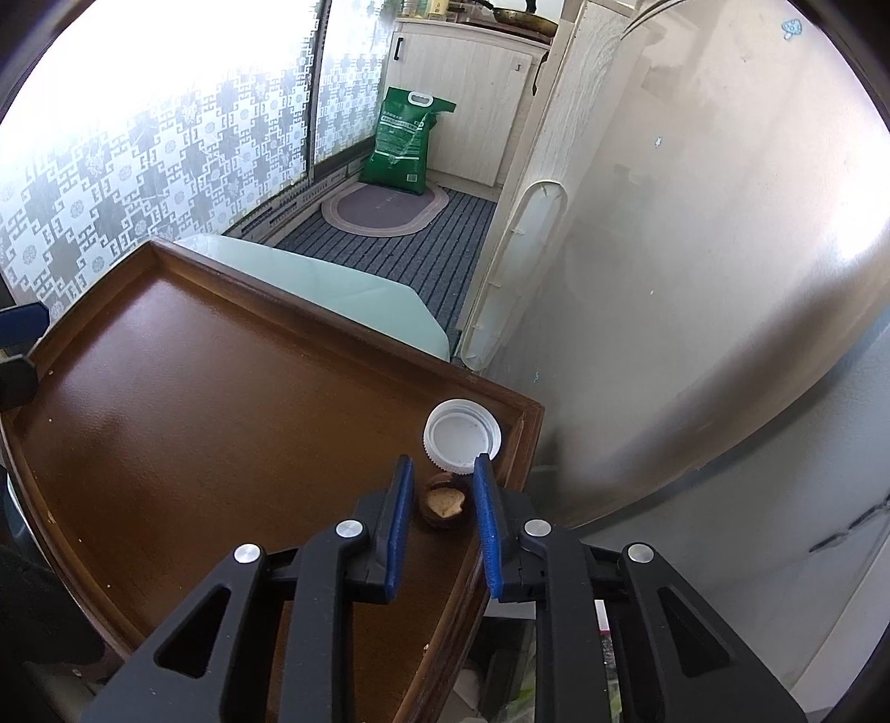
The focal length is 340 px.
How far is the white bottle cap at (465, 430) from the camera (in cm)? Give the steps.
Actual size ≈ 3.0 cm
Endpoints: (428, 456), (491, 413)
Size in the image = √((491 − 428)² + (456 − 413)²) = 76 px
Depth = focal length × actual size / size in the image = 340 × 3.0 / 76 = 13.4 cm
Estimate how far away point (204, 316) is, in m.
0.149
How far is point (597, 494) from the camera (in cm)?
11.3
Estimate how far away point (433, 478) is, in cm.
12.4
